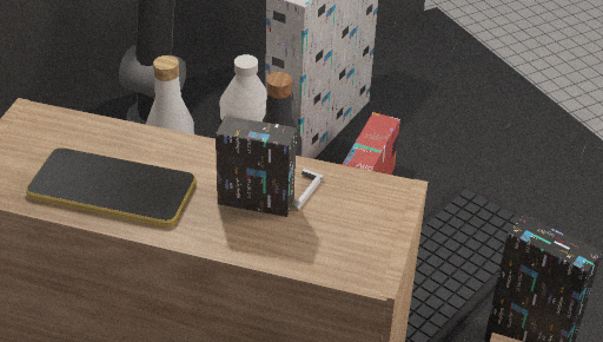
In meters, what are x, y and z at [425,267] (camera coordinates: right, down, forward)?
(0.153, 0.118, 1.245)

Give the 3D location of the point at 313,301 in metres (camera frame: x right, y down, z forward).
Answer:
(0.011, 0.112, 0.869)

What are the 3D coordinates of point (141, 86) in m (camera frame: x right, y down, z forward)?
(-0.221, -0.117, 1.370)

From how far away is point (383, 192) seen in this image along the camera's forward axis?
0.947 m

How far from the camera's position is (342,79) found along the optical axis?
1.406m

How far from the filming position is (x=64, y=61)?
1492 millimetres

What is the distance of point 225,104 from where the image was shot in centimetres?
126.7

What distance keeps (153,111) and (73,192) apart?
1.055 ft

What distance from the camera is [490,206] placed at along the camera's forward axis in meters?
1.333

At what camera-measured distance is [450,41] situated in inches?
65.55

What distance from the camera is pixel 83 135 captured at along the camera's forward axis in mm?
998

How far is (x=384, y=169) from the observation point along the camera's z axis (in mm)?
1347

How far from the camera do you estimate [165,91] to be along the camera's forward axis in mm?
1200
